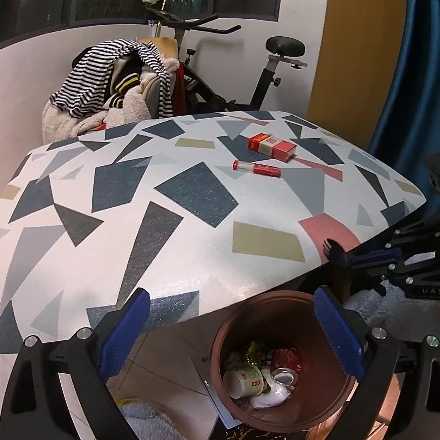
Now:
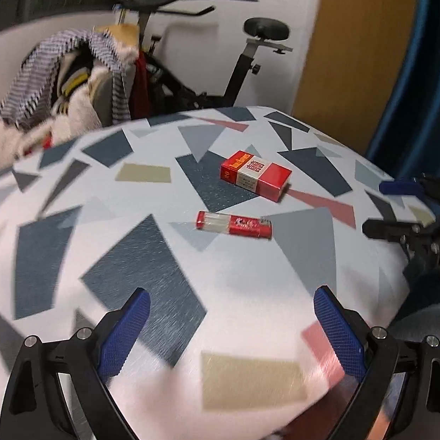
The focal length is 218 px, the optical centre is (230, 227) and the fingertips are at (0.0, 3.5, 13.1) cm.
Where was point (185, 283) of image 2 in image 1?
[226, 191]
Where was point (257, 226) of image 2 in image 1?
[271, 169]
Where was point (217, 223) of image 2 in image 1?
[245, 166]
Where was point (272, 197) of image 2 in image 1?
[282, 158]
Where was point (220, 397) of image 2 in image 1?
[245, 244]
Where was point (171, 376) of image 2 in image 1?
[213, 231]
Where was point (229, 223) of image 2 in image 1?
[253, 166]
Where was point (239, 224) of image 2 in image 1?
[259, 167]
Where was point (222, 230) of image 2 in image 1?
[249, 170]
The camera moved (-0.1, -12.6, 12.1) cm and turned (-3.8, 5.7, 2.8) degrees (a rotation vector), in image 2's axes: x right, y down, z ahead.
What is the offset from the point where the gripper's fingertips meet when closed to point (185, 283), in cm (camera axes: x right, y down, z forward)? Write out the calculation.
In image 1: (226, 191)
Lens distortion: small
Corrected for the turn = (226, 191) rotated by (3.8, -5.7, -2.8) degrees = (202, 176)
Shift in y = 176 − 283 = -107 px
Pixels from centre = 176 − 227 = -51 px
Depth = (focal length × move down − pixels from centre × move ahead) ÷ shift = (218 × (-12.6) − (-51) × 12.1) ÷ (-107) = (-2746.8 − (-617.1)) ÷ (-107) = -2129.7 ÷ (-107) = 19.9 cm
Right of the camera ≈ -4.2 cm
Down from the camera ≈ 5.3 cm
Offset = (right, down, depth) − fingertips = (-4.2, 5.3, 19.9) − (0.0, 3.5, 13.1) = (-4.2, 1.8, 6.8) cm
If I closed now, would that point be between the fingertips? no
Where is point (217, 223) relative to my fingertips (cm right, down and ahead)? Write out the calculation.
In image 1: (245, 166)
Lens distortion: small
Corrected for the turn = (245, 166) rotated by (3.8, -5.7, -2.8) degrees = (220, 150)
Shift in y = 150 − 223 = -73 px
Pixels from centre = 150 − 227 = -77 px
Depth = (focal length × move down − pixels from centre × move ahead) ÷ shift = (218 × (-12.6) − (-77) × 12.1) ÷ (-73) = (-2746.8 − (-931.7)) ÷ (-73) = -1815.1 ÷ (-73) = 24.9 cm
Right of the camera = (x − centre x) × depth ÷ focal length = (217 − 230) × 24.9 ÷ 218 = -1.5 cm
Down from the camera = (y − centre y) × depth ÷ focal length = (223 − 227) × 24.9 ÷ 218 = -0.5 cm
Offset = (right, down, depth) − fingertips = (-1.5, -0.5, 24.9) − (0.0, 3.5, 13.1) = (-1.5, -4.0, 11.8) cm
If I closed now, would that point be between the fingertips? no
